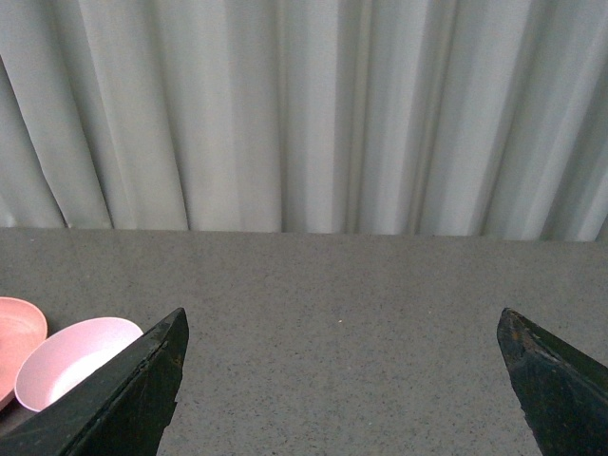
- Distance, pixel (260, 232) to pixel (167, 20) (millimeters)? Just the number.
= 368
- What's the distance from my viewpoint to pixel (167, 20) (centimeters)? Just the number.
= 53.8
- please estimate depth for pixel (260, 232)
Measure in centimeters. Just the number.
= 71.1
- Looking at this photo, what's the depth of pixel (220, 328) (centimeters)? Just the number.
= 49.1
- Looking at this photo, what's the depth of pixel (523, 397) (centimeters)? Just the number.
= 8.8
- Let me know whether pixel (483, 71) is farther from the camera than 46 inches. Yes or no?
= No
